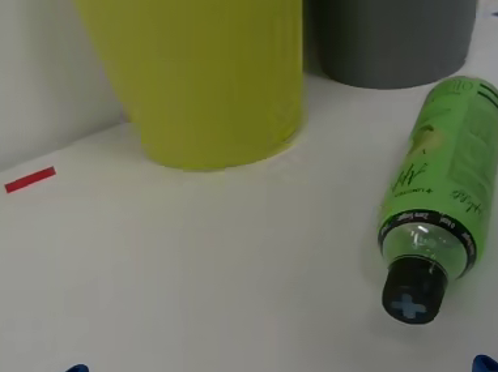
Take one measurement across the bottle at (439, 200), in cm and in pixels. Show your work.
Physical size ≈ 5.7 cm
Opposite edges: (388, 191), (489, 209)
Size in pixels = sqrt((489 - 388)^2 + (209 - 191)^2) = 103 px
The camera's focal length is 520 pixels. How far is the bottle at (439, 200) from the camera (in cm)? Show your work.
Depth = focal length * physical size / size in pixels = 520 * 5.7 / 103 = 28.8 cm
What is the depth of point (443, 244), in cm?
27.2
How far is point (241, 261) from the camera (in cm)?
35.2
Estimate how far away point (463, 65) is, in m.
0.53
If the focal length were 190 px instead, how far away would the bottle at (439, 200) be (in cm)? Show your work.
Depth = focal length * physical size / size in pixels = 190 * 5.7 / 103 = 10.5 cm
